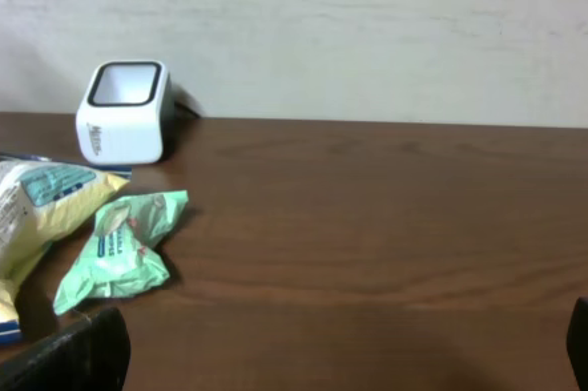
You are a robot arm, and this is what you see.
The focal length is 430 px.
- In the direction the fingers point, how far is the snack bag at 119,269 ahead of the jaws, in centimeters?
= 17.8
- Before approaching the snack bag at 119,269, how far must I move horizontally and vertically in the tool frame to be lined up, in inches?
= left by 6.2; down by 4.2
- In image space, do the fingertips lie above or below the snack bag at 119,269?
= below
